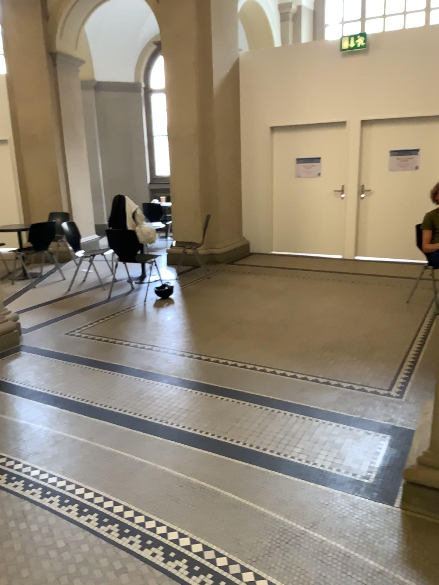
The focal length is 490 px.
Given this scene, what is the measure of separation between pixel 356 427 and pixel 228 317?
2.23 metres

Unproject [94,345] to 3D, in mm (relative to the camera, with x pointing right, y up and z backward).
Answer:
(-1090, -468, -4234)

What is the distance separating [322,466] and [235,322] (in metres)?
2.37

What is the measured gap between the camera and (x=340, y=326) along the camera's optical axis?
4465mm

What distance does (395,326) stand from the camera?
436 cm

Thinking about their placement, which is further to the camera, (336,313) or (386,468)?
(336,313)

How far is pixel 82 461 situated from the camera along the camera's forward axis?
8.43 feet

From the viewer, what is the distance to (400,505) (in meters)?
2.14

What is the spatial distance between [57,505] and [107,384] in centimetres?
128

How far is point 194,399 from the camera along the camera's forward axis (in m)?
3.22

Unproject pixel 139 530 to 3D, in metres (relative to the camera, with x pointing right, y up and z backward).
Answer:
(-0.34, -1.01, -2.08)

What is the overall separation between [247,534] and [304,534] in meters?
0.24

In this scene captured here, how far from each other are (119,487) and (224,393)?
110cm

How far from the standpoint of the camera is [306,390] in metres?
3.30

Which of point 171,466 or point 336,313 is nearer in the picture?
point 171,466

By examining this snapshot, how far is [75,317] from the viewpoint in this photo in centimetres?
497

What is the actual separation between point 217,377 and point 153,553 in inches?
66.1

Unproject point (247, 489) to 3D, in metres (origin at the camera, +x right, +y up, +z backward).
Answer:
(0.12, -0.93, -2.31)

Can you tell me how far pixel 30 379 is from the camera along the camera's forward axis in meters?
3.61

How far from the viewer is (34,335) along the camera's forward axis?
448 centimetres
